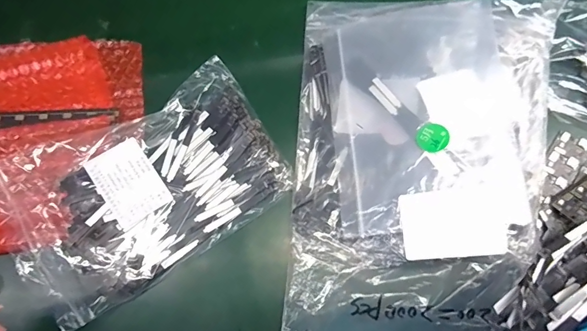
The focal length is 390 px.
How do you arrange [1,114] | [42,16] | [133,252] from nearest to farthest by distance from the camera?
[133,252] → [1,114] → [42,16]

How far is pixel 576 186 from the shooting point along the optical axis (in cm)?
36.1

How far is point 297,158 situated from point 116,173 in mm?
165

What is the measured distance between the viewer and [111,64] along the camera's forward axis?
0.383m

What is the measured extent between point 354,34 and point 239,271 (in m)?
0.244

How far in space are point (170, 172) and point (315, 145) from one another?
136mm

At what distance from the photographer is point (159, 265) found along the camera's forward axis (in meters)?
0.330

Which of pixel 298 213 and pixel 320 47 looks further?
pixel 320 47

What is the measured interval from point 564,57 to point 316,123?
237 mm

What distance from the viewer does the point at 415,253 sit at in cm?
29.6

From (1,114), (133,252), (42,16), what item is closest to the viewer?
(133,252)

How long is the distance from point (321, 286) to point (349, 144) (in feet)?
0.414

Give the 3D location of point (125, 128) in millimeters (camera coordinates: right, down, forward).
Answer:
(-159, -34, 359)

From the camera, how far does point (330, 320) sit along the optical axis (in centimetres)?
32.6

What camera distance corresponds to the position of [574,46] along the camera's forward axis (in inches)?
14.90

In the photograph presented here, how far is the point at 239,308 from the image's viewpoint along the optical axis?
342mm

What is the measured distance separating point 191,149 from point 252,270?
0.125 m

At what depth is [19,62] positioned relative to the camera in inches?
13.87

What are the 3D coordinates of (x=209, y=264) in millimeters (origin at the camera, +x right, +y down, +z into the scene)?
(-77, 90, 341)

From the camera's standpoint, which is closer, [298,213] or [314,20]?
[298,213]

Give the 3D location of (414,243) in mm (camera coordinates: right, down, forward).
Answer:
(92, 60, 299)

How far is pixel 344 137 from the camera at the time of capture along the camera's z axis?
0.352 m

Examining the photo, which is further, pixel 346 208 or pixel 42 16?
pixel 42 16
